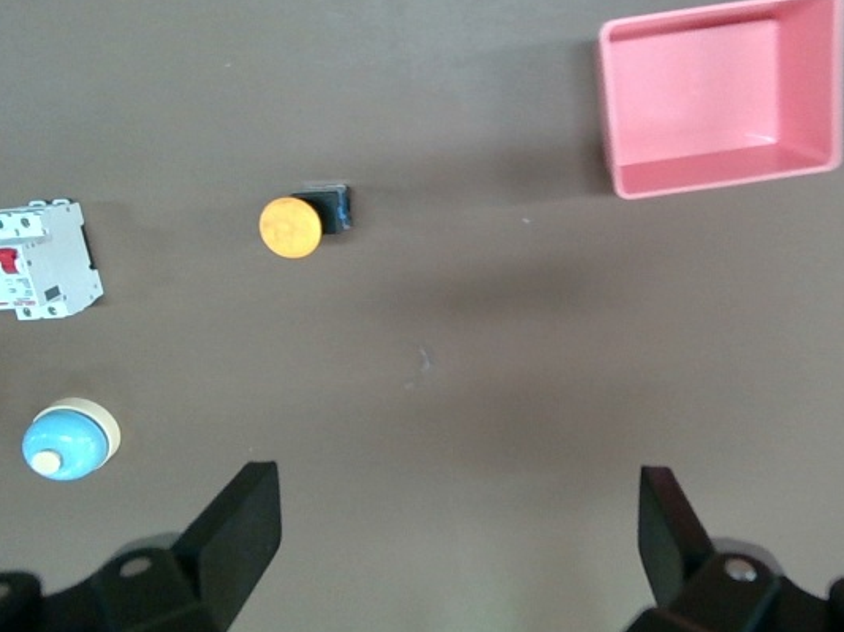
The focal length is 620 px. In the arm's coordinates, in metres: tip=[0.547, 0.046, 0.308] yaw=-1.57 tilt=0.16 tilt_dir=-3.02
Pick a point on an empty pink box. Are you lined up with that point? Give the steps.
Empty pink box: pixel (724, 92)
Spot straight below the gripper: (478, 227)
Offset right in the image ~ 0.179 m
Offset up in the image ~ 0.097 m
Image right, in the arm's axes = (cos(yaw), sin(yaw)) = (cos(-1.57), sin(-1.57)) = (0.001, -1.000)
Image up, in the arm's axes = (-sin(yaw), cos(yaw)) = (1.000, 0.001)
Move = offset right * image right + offset up * image up = 0.179 * (0.001, -1.000) + 0.097 * (1.000, 0.001) = (0.097, -0.179) m
Goal = tip + move = (0.547, 0.046) + (0.097, -0.179) = (0.644, -0.133) m
Length of the move = sqrt(0.097**2 + (-0.179)**2) = 0.204 m
Lined up (within 0.02 m)? 0.204 >= 0.02, so no
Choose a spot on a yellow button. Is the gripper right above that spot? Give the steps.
Yellow button: pixel (292, 225)
Spot straight below the gripper: (478, 227)
Offset right in the image ~ -0.115 m
Offset up in the image ~ 0.022 m
Image right, in the arm's axes = (cos(yaw), sin(yaw)) = (cos(-1.57), sin(-1.57)) = (0.001, -1.000)
Image up, in the arm's axes = (-sin(yaw), cos(yaw)) = (1.000, 0.001)
Move = offset right * image right + offset up * image up = -0.115 * (0.001, -1.000) + 0.022 * (1.000, 0.001) = (0.022, 0.115) m
Goal = tip + move = (0.547, 0.046) + (0.022, 0.115) = (0.569, 0.161) m
Length of the move = sqrt(0.022**2 + 0.115**2) = 0.117 m
Lined up (within 0.02 m)? 0.117 >= 0.02, so no
